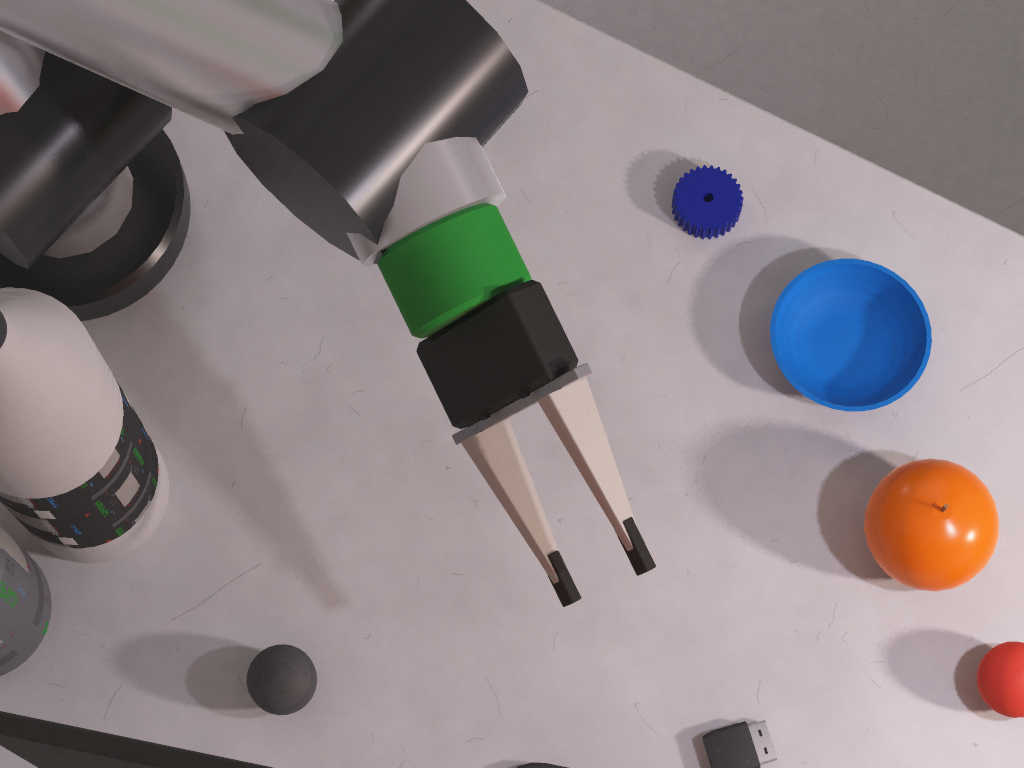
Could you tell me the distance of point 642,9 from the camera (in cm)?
216.9

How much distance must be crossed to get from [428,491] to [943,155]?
3.314ft

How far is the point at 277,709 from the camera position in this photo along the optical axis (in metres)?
1.21

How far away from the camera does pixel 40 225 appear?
117.0cm

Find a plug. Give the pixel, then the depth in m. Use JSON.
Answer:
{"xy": [740, 746], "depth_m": 1.221}

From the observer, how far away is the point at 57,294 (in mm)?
1276

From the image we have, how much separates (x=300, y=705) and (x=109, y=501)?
0.16 meters

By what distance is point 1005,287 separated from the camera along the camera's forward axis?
4.307 ft

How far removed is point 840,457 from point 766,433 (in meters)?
0.05

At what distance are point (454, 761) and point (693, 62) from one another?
1.09 m

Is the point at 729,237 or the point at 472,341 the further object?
the point at 729,237

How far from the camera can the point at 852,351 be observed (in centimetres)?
129.7

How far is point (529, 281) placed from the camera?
1.10 metres

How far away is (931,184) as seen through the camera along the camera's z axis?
2.11m

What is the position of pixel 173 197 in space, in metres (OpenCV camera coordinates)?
(-0.203, -0.112, 1.294)

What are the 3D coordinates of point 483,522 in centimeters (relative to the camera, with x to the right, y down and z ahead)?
(-1.7, 8.1, 127.0)

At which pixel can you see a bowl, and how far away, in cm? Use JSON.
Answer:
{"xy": [850, 335], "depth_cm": 130.0}

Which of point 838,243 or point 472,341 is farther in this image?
point 838,243

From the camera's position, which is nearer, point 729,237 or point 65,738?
point 65,738
